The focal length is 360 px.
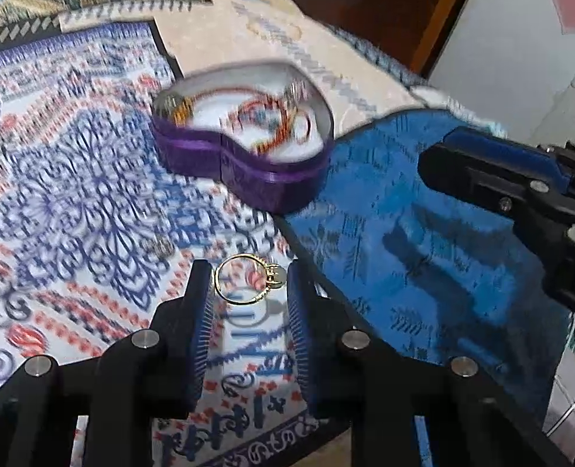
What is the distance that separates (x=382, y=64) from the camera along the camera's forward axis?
30.4cm

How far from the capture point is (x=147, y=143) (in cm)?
19.9

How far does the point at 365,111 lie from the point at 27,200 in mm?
223

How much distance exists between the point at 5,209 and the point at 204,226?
4.38 inches

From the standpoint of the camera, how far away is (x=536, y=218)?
0.294 feet

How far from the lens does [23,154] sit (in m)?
0.171

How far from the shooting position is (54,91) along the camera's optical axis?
197mm

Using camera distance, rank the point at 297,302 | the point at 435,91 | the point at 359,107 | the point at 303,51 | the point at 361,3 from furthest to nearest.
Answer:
the point at 361,3 → the point at 435,91 → the point at 303,51 → the point at 359,107 → the point at 297,302

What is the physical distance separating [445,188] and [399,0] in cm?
202.0

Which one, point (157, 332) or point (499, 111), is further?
point (499, 111)

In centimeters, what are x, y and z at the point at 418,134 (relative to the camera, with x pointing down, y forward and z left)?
(-6.5, 22.9, -9.1)

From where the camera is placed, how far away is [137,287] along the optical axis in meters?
0.150

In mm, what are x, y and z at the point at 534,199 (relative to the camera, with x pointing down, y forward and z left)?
(-7, 93, -77)

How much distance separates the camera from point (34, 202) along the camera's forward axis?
15.6 cm

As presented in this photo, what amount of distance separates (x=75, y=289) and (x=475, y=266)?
7.88 inches

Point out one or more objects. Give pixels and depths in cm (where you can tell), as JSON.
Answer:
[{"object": "gold ring", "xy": [247, 287]}, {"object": "patterned bedspread", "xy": [64, 178], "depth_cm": 17.0}, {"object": "purple heart-shaped tin", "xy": [246, 146]}]

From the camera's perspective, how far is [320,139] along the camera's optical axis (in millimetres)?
175

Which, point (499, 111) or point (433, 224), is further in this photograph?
point (499, 111)
